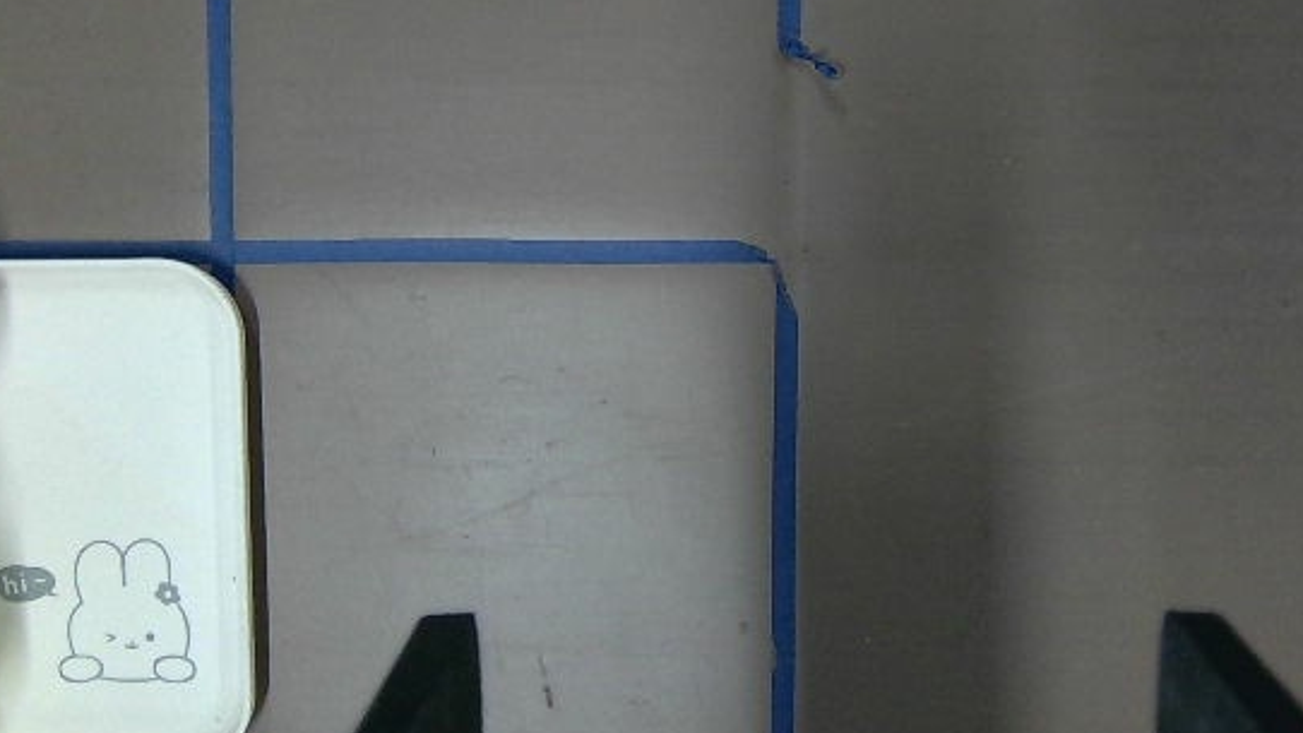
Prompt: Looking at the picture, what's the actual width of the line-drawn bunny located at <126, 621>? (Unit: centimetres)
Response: 4.8

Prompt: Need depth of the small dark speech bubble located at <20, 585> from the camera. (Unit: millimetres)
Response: 481

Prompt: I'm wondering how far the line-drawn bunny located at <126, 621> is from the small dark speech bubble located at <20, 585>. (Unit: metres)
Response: 0.048

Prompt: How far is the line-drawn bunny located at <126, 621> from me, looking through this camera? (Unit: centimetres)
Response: 48.2

